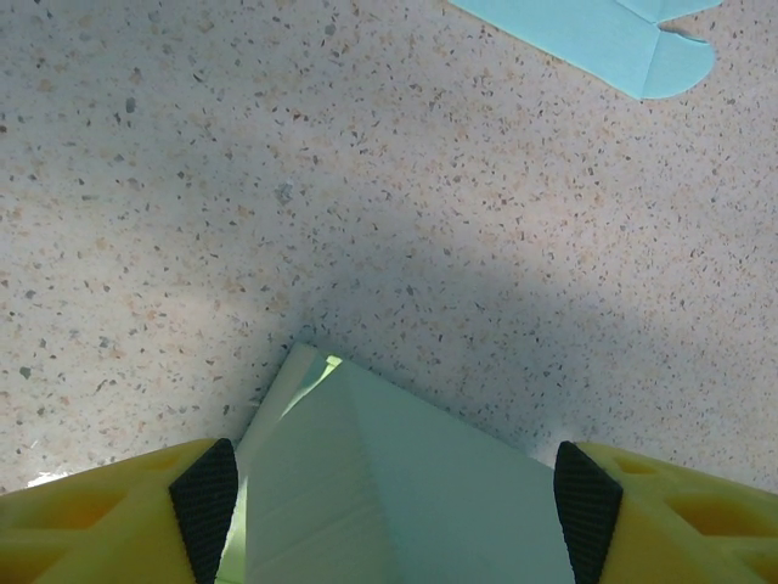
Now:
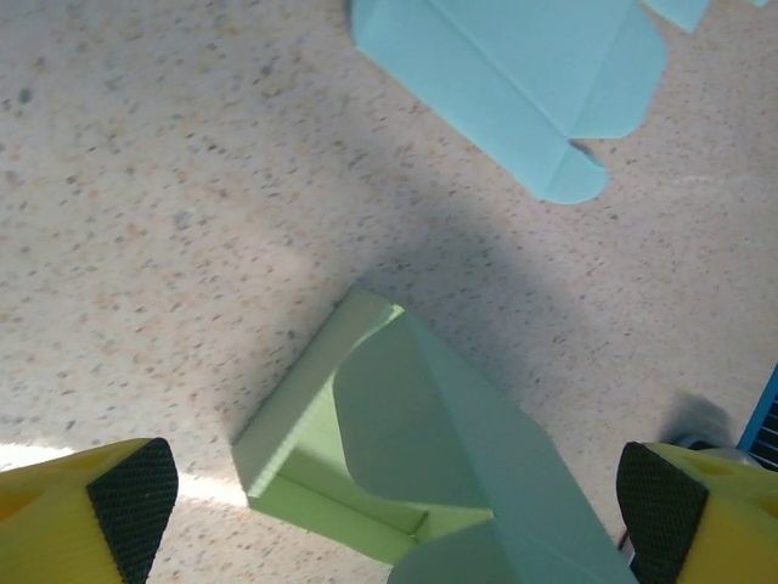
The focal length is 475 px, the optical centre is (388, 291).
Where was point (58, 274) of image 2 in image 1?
[187, 266]
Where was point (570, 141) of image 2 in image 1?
[660, 27]
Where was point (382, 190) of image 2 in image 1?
[468, 125]
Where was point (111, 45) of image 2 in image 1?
[188, 41]
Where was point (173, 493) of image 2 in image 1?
on the gripper
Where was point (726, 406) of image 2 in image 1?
out of view
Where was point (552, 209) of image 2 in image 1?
[655, 108]
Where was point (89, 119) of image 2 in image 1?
[184, 115]
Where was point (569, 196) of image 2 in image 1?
[672, 87]
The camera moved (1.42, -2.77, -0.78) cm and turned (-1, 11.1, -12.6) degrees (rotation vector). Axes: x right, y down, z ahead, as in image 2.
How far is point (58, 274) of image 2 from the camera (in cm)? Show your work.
Match in image 1: (187, 266)
Lens distortion: small
With the camera's turn undone = (187, 266) rotated by (1, -11.1, 12.6) degrees = (80, 196)
Disparity in y = 196 - 274 = -78 px
Pixels from centre = 196 - 291 = -95 px
Depth = (focal length * move down - pixels from centre * move ahead) / disparity = (475 * (-2.77) - (-95) * (-0.78)) / (-78) = (-1315.75 - 74.1) / (-78) = -1389.85 / (-78) = 17.8 cm
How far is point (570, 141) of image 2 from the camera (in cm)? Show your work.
Match in image 1: (660, 27)
Lens distortion: small
With the camera's turn undone = (660, 27) rotated by (1, -11.1, 12.6) degrees = (597, 92)
Disparity in y = 92 - 141 = -49 px
Pixels from centre = 92 - 291 = -199 px
Depth = (focal length * move down - pixels from centre * move ahead) / disparity = (475 * (-2.77) - (-199) * (-0.78)) / (-49) = (-1315.75 - 155.22) / (-49) = -1470.97 / (-49) = 30.0 cm
